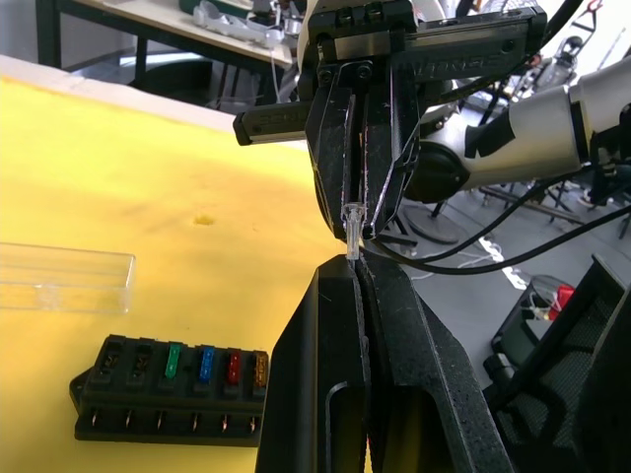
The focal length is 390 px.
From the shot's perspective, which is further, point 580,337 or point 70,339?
point 580,337

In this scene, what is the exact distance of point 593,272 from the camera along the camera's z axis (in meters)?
0.464

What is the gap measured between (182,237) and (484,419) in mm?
312

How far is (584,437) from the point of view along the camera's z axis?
10.30 inches

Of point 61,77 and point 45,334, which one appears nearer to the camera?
point 45,334

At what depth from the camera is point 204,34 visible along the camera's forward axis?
4.386 feet

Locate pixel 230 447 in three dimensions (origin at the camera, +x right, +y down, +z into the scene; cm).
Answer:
(-4.4, 11.2, 20.1)

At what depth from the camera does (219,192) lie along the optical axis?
420mm

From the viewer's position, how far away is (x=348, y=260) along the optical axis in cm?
8.9

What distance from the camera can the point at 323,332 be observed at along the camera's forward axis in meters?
0.065

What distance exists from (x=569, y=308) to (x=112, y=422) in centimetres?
55.3

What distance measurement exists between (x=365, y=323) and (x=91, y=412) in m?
0.175

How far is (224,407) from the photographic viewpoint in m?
0.195

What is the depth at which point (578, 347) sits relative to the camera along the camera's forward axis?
20.26 inches

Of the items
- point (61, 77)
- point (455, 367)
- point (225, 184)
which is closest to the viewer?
point (455, 367)

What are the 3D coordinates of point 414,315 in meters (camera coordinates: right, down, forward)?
(0.017, 0.014, 0.068)

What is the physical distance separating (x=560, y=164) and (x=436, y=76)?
0.677ft
